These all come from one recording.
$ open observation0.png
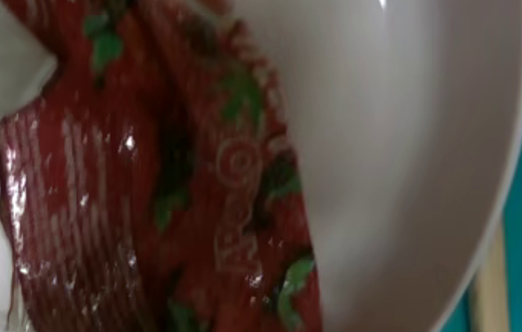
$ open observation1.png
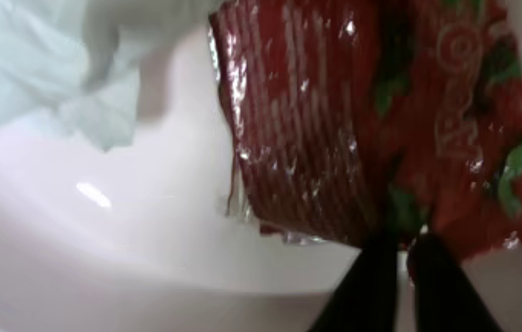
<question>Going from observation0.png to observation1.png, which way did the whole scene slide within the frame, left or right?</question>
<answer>right</answer>
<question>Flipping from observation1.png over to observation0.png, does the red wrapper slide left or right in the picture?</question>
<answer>left</answer>
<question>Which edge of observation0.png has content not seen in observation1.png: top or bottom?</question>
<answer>top</answer>
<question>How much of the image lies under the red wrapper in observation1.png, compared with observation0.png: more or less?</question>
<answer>more</answer>
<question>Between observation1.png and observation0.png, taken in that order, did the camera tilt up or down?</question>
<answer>up</answer>
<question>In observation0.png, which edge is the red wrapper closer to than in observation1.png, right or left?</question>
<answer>left</answer>
